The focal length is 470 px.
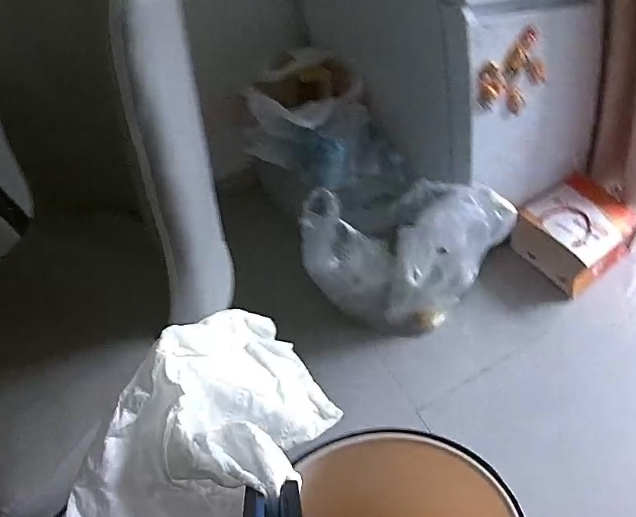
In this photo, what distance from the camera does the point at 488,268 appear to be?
100.8 centimetres

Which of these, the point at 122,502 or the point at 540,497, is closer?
the point at 122,502

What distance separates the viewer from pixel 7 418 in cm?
41.6

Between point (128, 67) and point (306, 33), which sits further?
point (306, 33)

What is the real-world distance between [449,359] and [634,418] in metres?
0.395

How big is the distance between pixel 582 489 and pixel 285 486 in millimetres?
773

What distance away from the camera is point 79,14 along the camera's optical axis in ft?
1.505

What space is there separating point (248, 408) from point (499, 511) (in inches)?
11.54

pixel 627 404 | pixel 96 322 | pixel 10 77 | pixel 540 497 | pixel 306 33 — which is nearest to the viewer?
pixel 96 322

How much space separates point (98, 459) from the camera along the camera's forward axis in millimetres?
129

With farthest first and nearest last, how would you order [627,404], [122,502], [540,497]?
[627,404] → [540,497] → [122,502]

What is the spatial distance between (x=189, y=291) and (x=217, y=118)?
809 millimetres

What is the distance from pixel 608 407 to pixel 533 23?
2.299 feet

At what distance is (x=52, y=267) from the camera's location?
22.72 inches

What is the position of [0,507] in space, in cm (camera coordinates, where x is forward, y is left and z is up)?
(34.9, 32.6, -23.8)

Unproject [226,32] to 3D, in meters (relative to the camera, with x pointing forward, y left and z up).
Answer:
(1.015, 0.194, 0.549)

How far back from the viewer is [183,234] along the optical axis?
40.1cm

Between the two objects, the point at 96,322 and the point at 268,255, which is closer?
the point at 96,322

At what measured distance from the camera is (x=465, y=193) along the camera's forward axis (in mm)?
772

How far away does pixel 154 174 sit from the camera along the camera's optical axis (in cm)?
35.7

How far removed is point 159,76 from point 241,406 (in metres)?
0.277

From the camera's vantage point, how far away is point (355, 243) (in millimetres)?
852

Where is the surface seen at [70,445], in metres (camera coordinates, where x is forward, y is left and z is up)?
(0.384, 0.241, -0.173)
